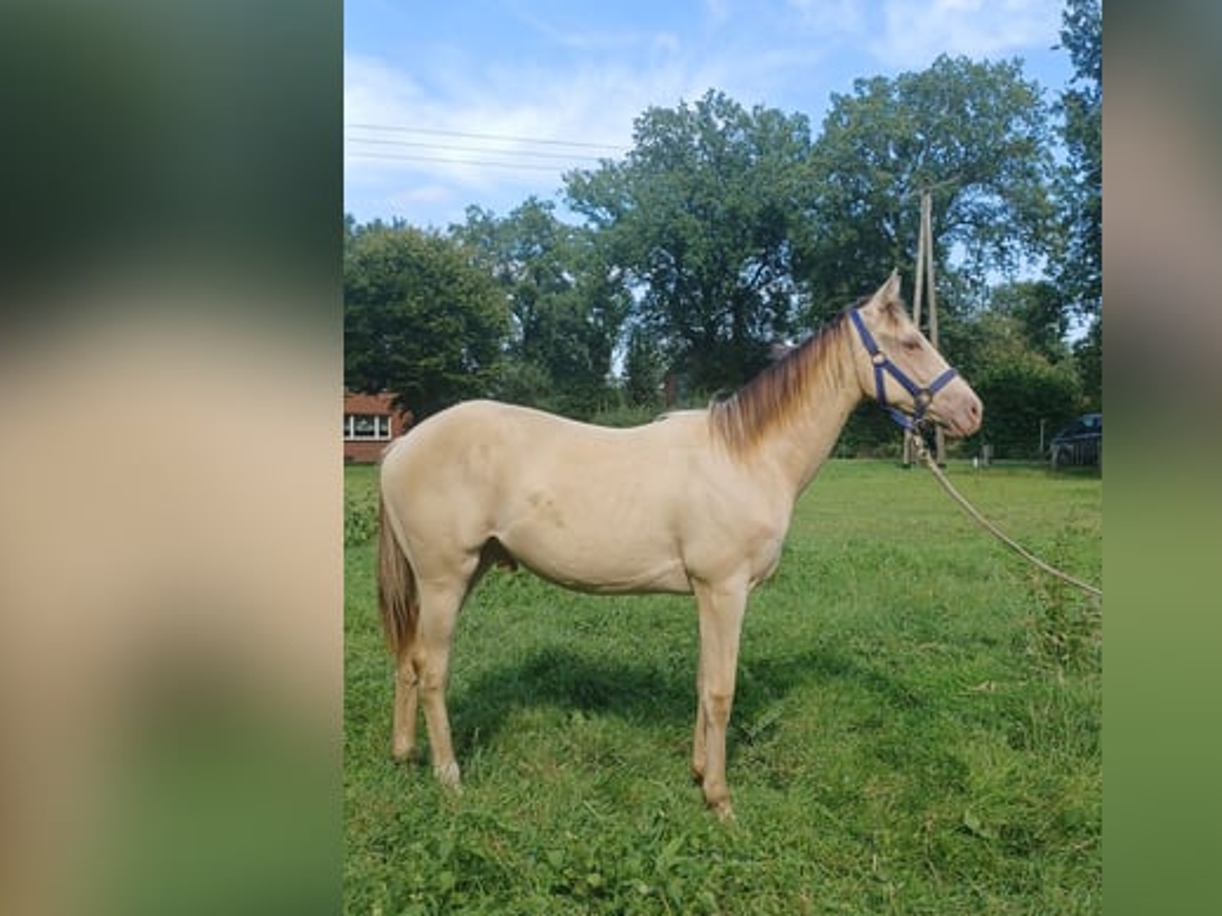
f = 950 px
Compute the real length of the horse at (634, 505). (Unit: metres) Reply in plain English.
I'd say 2.06 meters.
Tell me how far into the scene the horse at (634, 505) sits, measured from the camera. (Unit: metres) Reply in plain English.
Roughly 3.13 meters from the viewpoint.
